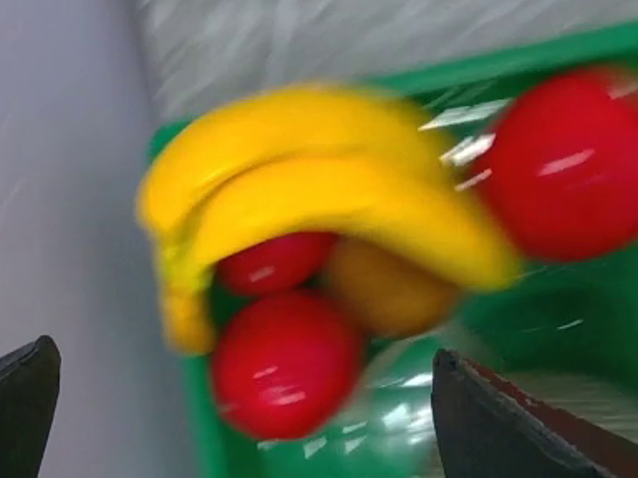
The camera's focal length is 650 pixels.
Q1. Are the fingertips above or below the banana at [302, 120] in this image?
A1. below

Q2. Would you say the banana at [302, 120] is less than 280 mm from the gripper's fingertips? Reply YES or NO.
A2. YES

